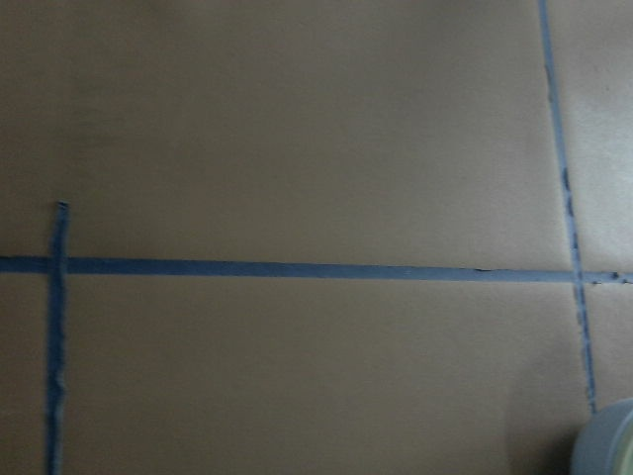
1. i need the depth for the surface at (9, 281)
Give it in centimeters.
26.8
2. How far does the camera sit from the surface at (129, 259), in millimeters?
289
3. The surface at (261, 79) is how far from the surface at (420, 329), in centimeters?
21.7
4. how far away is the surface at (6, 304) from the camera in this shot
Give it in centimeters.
26.6
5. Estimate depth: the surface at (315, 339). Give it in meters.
0.315
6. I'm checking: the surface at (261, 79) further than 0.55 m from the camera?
No
